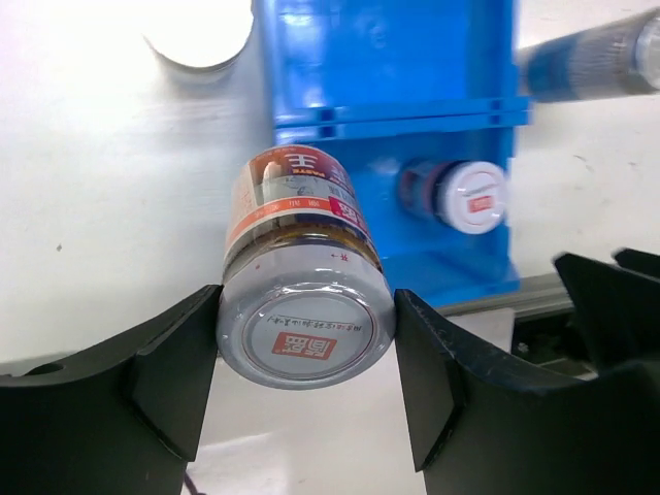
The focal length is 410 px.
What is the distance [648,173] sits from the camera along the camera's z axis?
510 mm

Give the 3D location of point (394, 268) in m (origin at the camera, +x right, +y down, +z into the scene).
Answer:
(0.072, 0.017, 0.401)

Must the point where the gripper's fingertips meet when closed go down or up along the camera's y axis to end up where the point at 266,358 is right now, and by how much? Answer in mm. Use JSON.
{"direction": "down", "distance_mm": 19}

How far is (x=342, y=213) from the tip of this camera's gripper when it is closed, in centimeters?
3.3

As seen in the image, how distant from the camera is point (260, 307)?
12.4cm

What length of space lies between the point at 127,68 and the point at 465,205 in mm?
299

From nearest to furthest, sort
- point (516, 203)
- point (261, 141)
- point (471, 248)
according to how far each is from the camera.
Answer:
1. point (261, 141)
2. point (471, 248)
3. point (516, 203)

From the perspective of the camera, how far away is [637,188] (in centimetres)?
51.2

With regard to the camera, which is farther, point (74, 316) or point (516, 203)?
point (516, 203)

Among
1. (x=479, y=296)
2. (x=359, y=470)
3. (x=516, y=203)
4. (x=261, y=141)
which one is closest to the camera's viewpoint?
(x=479, y=296)

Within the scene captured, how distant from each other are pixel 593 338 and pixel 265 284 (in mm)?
234

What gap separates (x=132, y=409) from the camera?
0.080 m

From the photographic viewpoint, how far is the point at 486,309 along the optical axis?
0.496 metres

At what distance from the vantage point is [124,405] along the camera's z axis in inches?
3.02

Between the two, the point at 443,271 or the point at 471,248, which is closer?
the point at 443,271

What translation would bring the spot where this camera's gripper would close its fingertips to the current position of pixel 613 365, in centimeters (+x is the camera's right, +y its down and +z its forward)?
(18.3, 5.3, 9.4)

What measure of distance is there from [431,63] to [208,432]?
444 millimetres

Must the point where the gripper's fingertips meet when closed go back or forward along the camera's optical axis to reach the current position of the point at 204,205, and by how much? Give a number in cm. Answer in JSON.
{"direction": "forward", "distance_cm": 22.2}

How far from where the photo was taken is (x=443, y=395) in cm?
8.7

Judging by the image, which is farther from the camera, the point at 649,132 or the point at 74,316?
the point at 649,132

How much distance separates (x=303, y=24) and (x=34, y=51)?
0.215 meters

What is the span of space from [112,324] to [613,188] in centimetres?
59.3

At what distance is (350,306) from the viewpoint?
12.8cm

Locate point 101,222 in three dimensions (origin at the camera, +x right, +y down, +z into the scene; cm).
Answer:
(-19.3, -2.6, 35.1)

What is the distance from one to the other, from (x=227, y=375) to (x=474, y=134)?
1.161ft

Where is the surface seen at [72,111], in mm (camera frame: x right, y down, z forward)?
(-202, -113, 325)

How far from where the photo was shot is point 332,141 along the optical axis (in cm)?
38.8
